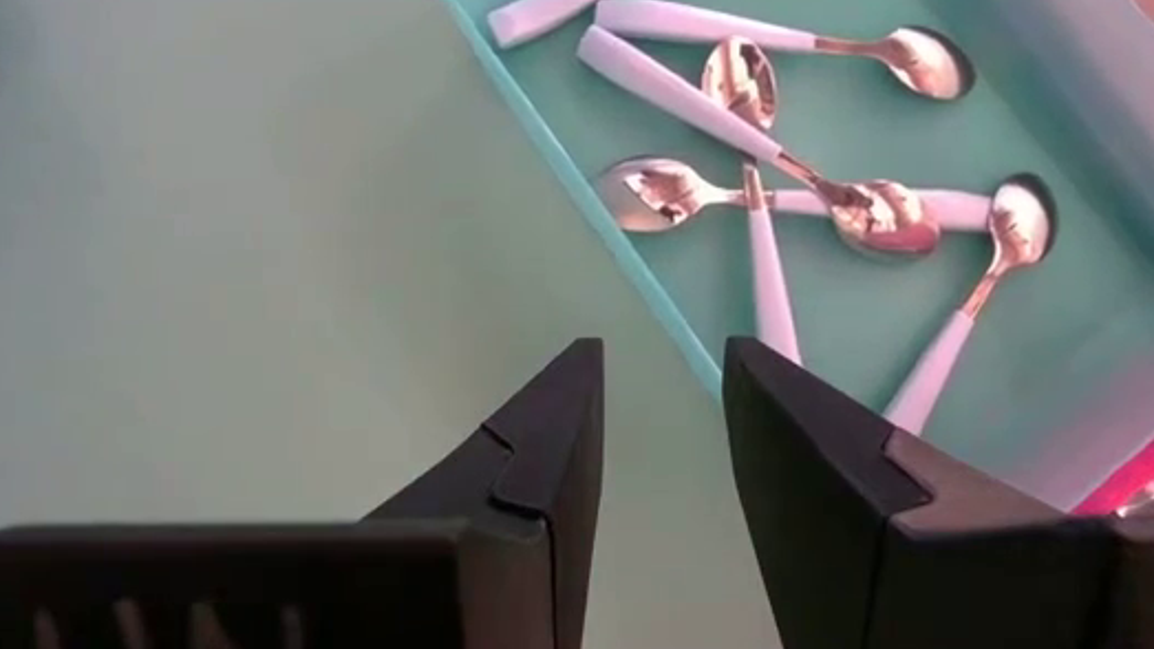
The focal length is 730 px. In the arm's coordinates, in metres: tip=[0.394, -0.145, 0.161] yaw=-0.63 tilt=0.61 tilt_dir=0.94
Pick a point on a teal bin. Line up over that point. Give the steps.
Teal bin: pixel (1146, 149)
Where the gripper would land: (641, 421)
Offset right in the image ~ 0.182 m
Offset up in the image ~ 0.095 m
Image right, in the arm's axes = (cos(yaw), sin(yaw)) = (cos(-0.63), sin(-0.63)) = (0.808, -0.589)
Image up, in the arm's axes = (-sin(yaw), cos(yaw)) = (0.589, 0.808)
Move = offset right * image right + offset up * image up = 0.182 * (0.808, -0.589) + 0.095 * (0.589, 0.808) = (0.203, -0.030) m
New position = tip + move = (0.394, -0.145) + (0.203, -0.030) = (0.597, -0.175) m
Distance to move = sqrt(0.203**2 + (-0.030)**2) = 0.205 m
Lined up to begin with (within 0.02 m)? 0.205 >= 0.02, so no
